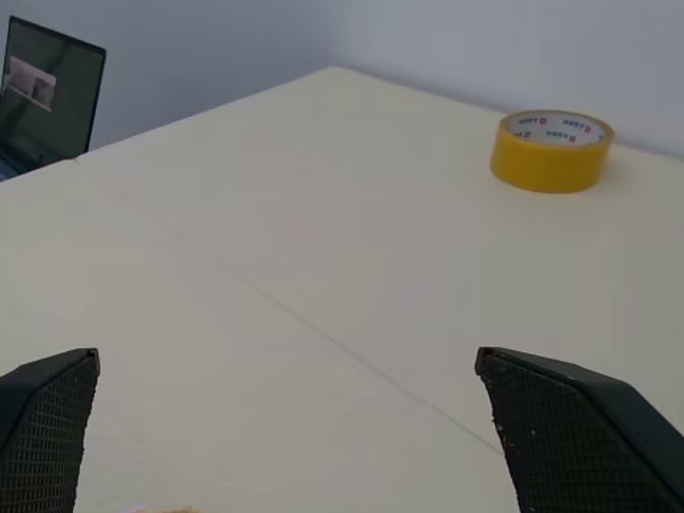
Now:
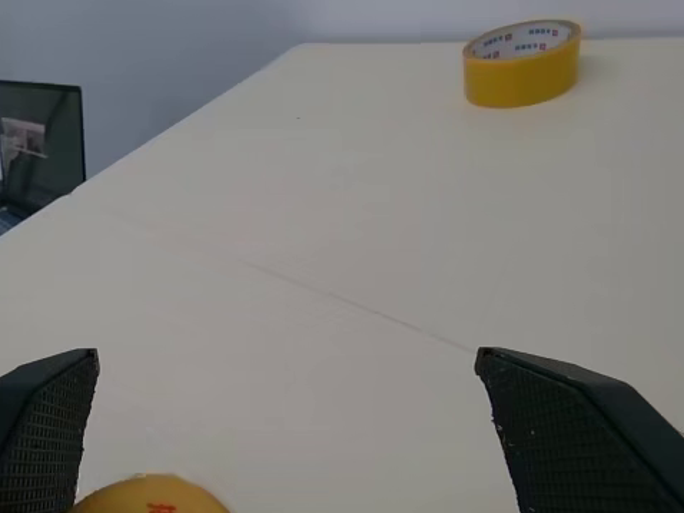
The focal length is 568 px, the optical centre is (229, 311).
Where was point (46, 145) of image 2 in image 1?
[53, 98]
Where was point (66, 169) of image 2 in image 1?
[69, 129]
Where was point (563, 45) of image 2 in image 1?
[594, 144]
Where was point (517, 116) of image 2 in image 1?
[538, 202]
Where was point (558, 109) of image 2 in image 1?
[578, 206]
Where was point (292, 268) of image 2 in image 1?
[299, 303]
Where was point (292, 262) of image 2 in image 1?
[300, 297]
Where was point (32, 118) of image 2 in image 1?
[44, 65]
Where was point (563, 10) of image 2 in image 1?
[596, 108]
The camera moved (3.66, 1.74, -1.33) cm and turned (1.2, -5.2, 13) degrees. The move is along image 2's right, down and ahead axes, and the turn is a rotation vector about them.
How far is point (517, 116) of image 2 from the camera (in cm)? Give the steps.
Same point in image 1: (538, 202)
Lens distortion: small
Without the rotation = (538, 202) rotated by (-1.2, 5.2, -13) degrees = (573, 133)
Shift in x = 573 - 517 = 56 px
Pixels from centre = 573 - 229 = 344 px
Depth = (focal length * move right - pixels from centre * move ahead) / shift = (568 * 3.66 - 344 * (-1.33)) / 56 = (2078.88 - (-457.52)) / 56 = 2536.4 / 56 = 45.3 cm
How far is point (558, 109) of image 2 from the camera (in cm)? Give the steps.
Same point in image 1: (578, 206)
Lens distortion: small
Without the rotation = (578, 206) rotated by (-1.2, 5.2, -13) degrees = (617, 126)
Shift in x = 617 - 558 = 59 px
Pixels from centre = 617 - 229 = 388 px
Depth = (focal length * move right - pixels from centre * move ahead) / shift = (568 * 3.66 - 388 * (-1.33)) / 59 = (2078.88 - (-516.04)) / 59 = 2594.92 / 59 = 44.0 cm
